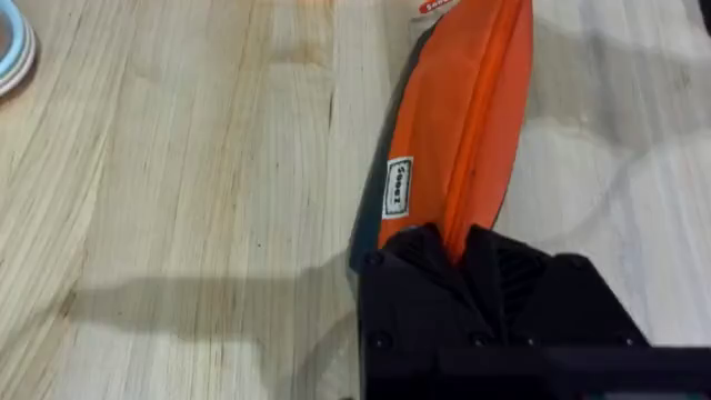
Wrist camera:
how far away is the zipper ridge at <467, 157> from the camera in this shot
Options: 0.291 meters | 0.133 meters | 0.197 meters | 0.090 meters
0.197 meters
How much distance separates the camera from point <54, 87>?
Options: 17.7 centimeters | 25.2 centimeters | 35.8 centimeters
25.2 centimeters
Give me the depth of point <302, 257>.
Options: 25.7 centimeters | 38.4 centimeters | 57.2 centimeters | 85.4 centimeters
25.7 centimeters
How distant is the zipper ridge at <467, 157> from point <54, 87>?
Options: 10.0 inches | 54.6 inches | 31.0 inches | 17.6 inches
10.0 inches
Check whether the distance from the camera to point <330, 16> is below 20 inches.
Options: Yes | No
Yes
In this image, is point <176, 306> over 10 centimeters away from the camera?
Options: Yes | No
Yes
